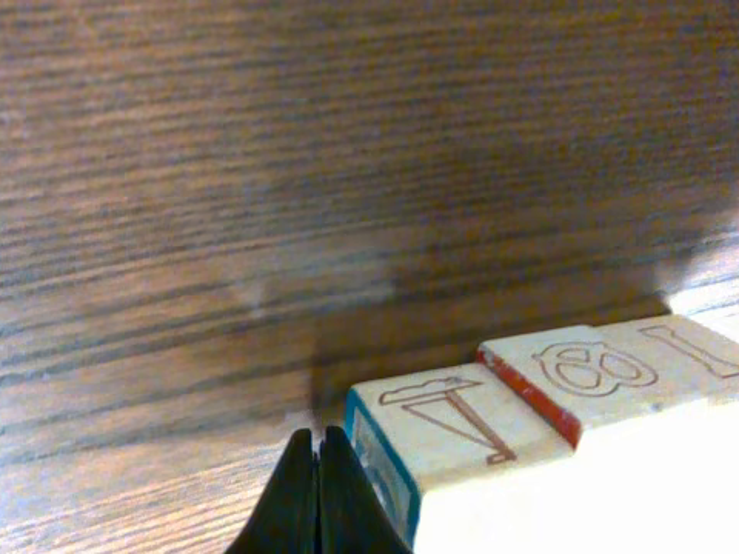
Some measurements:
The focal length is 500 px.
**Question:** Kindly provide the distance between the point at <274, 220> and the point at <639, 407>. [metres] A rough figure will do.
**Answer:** About 0.07 m.

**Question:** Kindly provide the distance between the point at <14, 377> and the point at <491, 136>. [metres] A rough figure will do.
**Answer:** About 0.09 m.

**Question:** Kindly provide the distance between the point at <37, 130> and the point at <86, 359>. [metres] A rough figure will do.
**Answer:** About 0.04 m.

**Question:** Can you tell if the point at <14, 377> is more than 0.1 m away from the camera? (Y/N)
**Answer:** N.

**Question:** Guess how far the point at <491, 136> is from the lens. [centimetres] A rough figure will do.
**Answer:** I'd say 9 cm.

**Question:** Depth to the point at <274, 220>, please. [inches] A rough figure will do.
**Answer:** 3 in.

